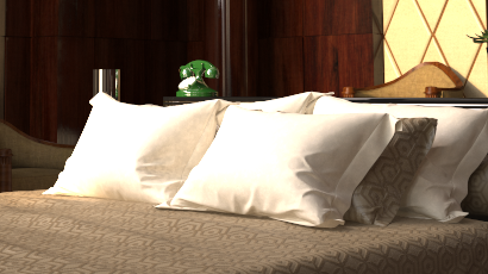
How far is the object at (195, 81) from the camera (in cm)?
381.3
